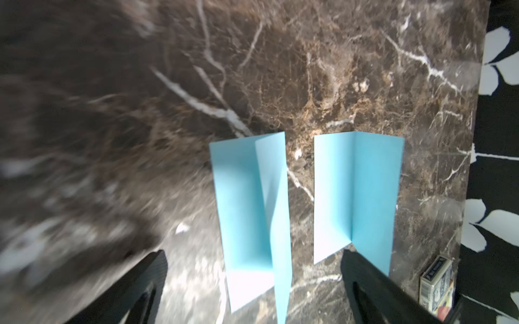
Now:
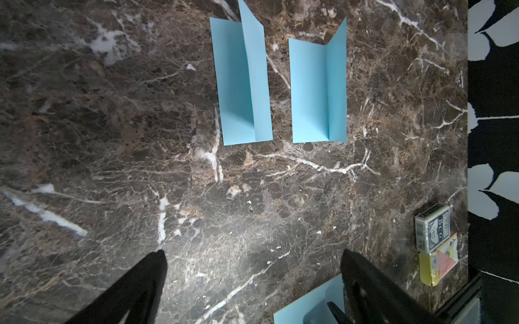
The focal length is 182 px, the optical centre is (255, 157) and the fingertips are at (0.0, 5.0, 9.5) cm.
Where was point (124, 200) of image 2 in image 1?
out of view
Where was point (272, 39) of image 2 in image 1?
[294, 145]
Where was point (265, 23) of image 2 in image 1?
[286, 125]
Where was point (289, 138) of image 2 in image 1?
[310, 260]
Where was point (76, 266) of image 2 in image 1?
out of view
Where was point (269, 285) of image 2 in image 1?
out of view
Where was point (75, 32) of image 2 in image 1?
out of view
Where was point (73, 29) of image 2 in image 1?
out of view
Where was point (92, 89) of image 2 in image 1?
out of view
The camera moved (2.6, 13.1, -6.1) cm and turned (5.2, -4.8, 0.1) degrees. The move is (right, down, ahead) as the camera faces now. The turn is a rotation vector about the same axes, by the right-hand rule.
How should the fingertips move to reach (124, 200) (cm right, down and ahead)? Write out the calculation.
In image 1: out of view, so can't triangulate
Estimated depth: about 15.2 cm
Right of the camera: about -10.9 cm
Down from the camera: about 3.4 cm
From the fingertips = (right, down, depth) - fingertips = (-10.9, 3.4, 15.2) - (0.0, 5.0, 9.5) = (-10.9, -1.6, 5.7) cm
Between the fingers? no
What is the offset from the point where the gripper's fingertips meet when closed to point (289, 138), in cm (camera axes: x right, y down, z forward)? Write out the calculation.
In image 1: (310, 260)
Lens distortion: small
With the camera's turn undone = (310, 260) rotated by (-5.2, 4.8, -0.1) degrees = (331, 287)
Shift in y = 287 - 138 = 149 px
Pixels from centre = 287 - 157 = 130 px
Depth = (focal length * move down - pixels from centre * move ahead) / shift = (182 * 13.1 - 130 * (-6.1)) / 149 = (2384.2 - (-793)) / 149 = 3177.2 / 149 = 21.3 cm
Right of the camera: about 4.1 cm
Down from the camera: about -2.0 cm
From the fingertips = (right, down, depth) - fingertips = (4.1, -2.0, 21.3) - (0.0, 5.0, 9.5) = (4.1, -7.0, 11.8) cm
Between the fingers? no
